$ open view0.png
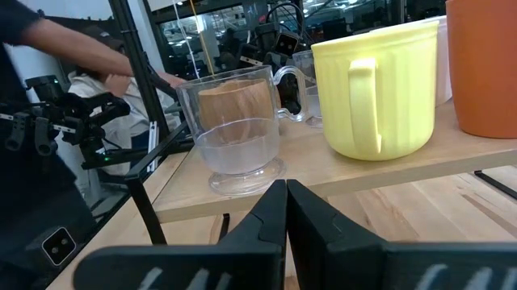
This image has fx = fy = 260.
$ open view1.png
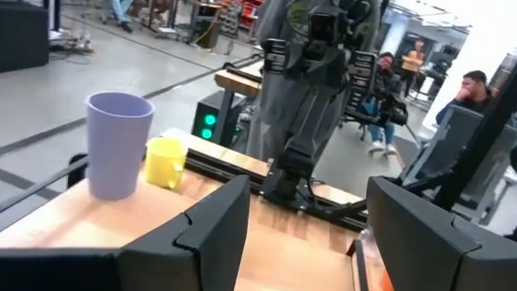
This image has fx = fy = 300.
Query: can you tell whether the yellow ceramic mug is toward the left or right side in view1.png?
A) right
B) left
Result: B
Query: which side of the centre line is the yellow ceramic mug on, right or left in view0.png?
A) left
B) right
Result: B
